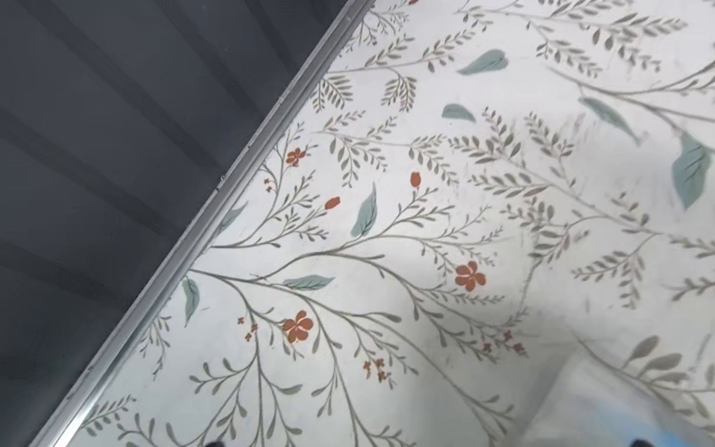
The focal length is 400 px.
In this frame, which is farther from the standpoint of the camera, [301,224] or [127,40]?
[127,40]

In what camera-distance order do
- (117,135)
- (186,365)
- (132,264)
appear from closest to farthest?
(186,365), (117,135), (132,264)

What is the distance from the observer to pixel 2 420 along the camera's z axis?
0.28m

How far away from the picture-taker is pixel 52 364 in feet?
0.97

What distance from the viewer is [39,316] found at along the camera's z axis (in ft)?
0.93

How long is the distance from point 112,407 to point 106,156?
144mm

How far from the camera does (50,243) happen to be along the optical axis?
278mm

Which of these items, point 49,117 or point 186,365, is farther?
point 49,117

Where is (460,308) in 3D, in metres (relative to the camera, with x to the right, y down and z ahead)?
(0.049, 0.037, 0.181)

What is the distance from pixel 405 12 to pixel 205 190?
7.93 inches

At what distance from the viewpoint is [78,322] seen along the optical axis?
0.986 ft

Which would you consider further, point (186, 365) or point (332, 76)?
point (332, 76)

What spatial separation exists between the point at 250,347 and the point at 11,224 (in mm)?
156

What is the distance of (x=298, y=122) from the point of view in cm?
28.3

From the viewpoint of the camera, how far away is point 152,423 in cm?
21.7

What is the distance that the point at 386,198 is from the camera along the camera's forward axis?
227mm

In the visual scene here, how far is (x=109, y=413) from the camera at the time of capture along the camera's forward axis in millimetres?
230

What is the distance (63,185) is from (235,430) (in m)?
0.18

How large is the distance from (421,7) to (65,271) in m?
0.29

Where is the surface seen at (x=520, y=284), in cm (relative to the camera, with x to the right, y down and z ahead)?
(7.6, 2.6, 17.4)

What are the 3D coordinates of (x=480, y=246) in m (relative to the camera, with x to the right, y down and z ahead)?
(0.062, 0.011, 0.191)

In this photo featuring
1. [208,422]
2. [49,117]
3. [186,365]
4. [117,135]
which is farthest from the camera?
[117,135]

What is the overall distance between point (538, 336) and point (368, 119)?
0.532 ft
